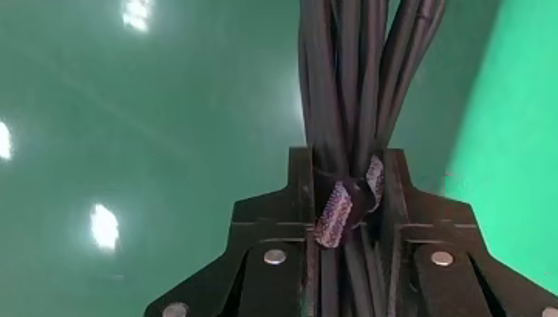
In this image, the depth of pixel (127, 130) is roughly 71 cm.
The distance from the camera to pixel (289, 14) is 53 cm.
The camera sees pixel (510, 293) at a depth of 11 cm.
